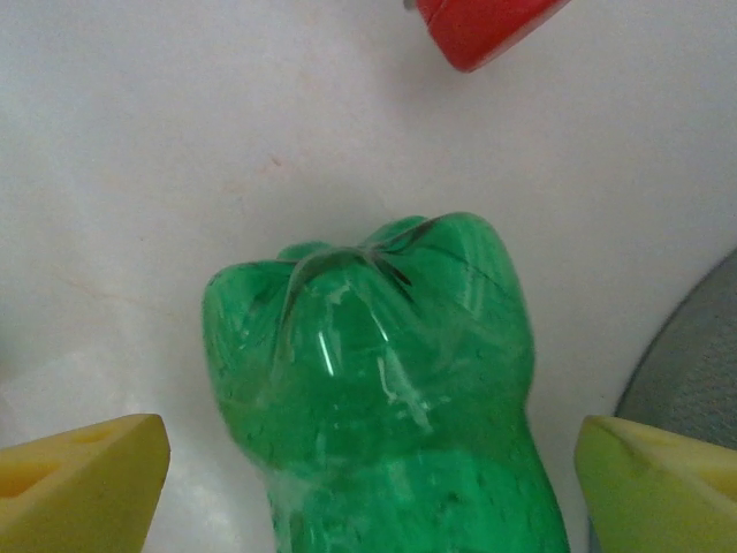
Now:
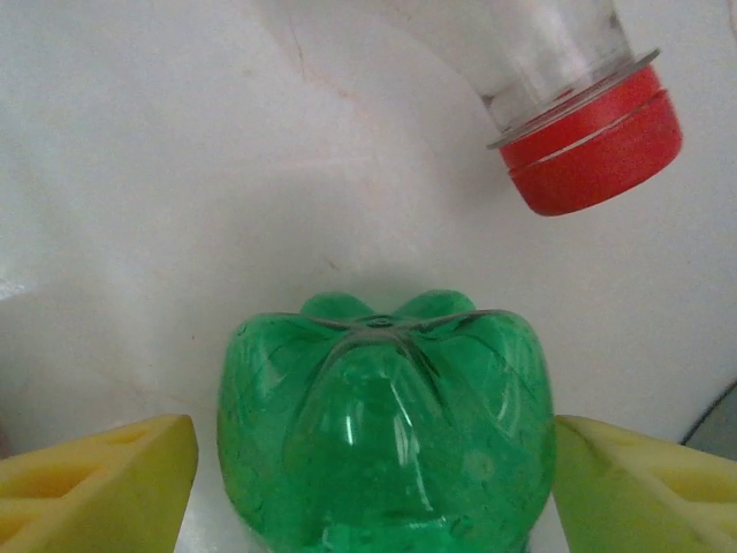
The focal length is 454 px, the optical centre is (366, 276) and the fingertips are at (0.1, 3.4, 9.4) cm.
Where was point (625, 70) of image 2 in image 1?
out of view
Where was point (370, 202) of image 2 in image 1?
[309, 95]
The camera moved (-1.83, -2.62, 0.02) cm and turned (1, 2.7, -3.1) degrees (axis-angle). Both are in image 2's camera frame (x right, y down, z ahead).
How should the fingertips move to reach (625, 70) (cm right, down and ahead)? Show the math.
In image 1: out of view, so can't triangulate
Depth ≈ 7.9 cm
Right of the camera = (x − centre x) × depth / focal length = (625 − 366) × 7.9 / 454 = 4.5 cm
Down from the camera = (y − centre y) × depth / focal length = (70 − 276) × 7.9 / 454 = -3.6 cm
From the fingertips = (right, down, depth) − fingertips = (4.5, -3.6, 7.9) − (0.1, 3.4, 9.4) = (4.4, -7.0, -1.5) cm
Between the fingers? no
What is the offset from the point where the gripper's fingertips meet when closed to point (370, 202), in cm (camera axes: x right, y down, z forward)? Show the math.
In image 1: (309, 95)
Lens distortion: small
Without the rotation = (309, 95) rotated by (-1, -2.7, 3.1) degrees = (297, 100)
Disparity in y = 100 − 202 = -102 px
Pixels from centre = 100 − 276 = -176 px
Depth = (focal length × move down − pixels from centre × move ahead) / disparity = (454 × (-2.62) − (-176) × 0.02) / (-102) = (-1189.48 − (-3.52)) / (-102) = -1185.96 / (-102) = 11.6 cm
Right of the camera = (x − centre x) × depth / focal length = (370 − 366) × 11.6 / 454 = 0.1 cm
Down from the camera = (y − centre y) × depth / focal length = (202 − 276) × 11.6 / 454 = -1.9 cm
From the fingertips = (right, down, depth) − fingertips = (0.1, -1.9, 11.6) − (0.1, 3.4, 9.4) = (0.0, -5.3, 2.2) cm
Between the fingers? no
